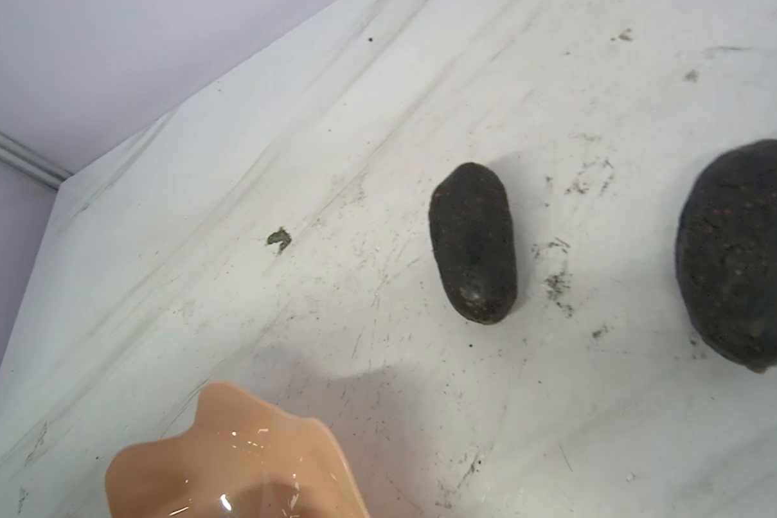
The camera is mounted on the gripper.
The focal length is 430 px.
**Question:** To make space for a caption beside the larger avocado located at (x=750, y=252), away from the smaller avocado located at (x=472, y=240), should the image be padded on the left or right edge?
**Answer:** Right

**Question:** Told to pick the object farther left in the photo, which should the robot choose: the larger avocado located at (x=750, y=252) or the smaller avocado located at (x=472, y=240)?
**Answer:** The smaller avocado

